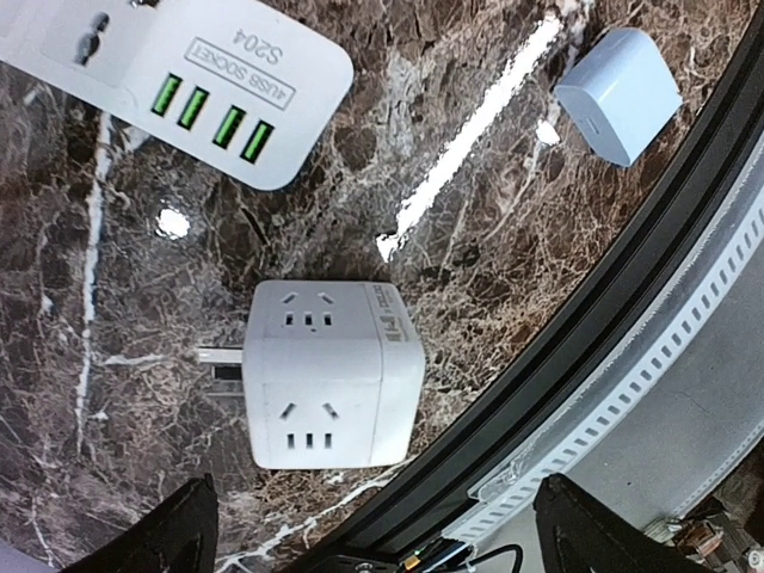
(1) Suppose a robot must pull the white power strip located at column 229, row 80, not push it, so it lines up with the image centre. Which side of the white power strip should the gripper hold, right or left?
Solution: right
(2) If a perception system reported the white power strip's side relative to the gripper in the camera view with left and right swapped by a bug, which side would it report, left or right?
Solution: right
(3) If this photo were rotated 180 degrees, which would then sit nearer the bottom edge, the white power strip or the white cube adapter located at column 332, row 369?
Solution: the white power strip
